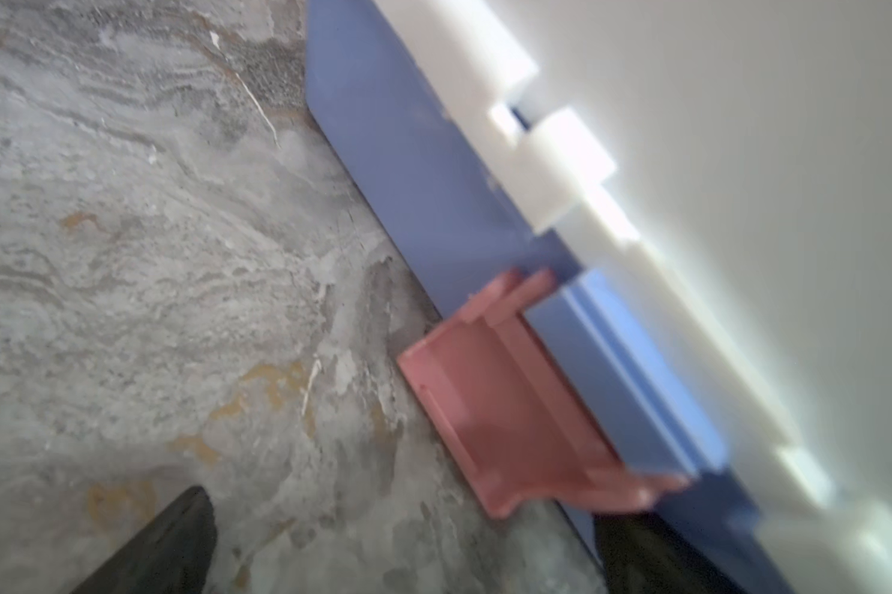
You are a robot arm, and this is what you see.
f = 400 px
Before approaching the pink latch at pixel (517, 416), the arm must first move 27 millimetres to the right and 19 millimetres up.
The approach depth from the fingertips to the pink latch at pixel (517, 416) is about 8 millimetres.
